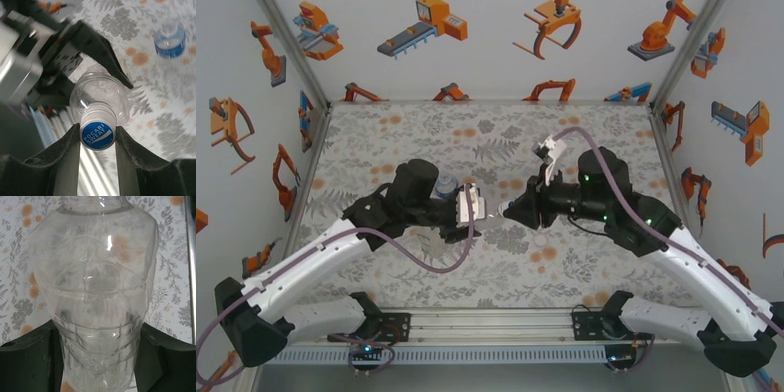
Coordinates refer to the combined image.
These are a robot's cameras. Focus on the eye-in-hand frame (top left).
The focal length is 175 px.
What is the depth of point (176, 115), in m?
0.429
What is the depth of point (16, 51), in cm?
11.6
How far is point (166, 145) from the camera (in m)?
0.417
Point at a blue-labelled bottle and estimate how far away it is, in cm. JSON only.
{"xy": [169, 39], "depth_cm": 35.5}
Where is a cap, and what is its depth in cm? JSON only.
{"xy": [97, 137], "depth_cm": 11.2}
